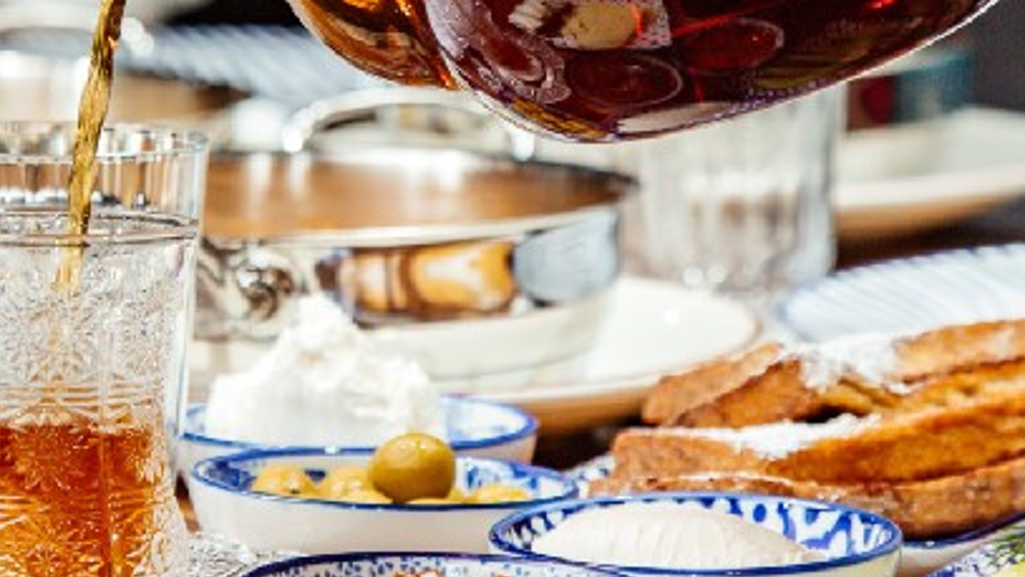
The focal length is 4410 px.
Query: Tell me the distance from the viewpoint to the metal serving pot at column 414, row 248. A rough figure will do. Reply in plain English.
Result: Roughly 126 cm.
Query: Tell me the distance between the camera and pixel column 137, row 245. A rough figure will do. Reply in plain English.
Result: I'd estimate 105 cm.
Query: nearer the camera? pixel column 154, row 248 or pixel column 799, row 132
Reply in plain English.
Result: It's pixel column 154, row 248.
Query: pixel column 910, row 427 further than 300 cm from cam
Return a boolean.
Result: False
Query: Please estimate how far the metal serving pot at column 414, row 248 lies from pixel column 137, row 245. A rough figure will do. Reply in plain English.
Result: Roughly 23 cm.
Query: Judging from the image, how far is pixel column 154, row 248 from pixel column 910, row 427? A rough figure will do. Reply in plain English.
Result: Close to 21 cm.
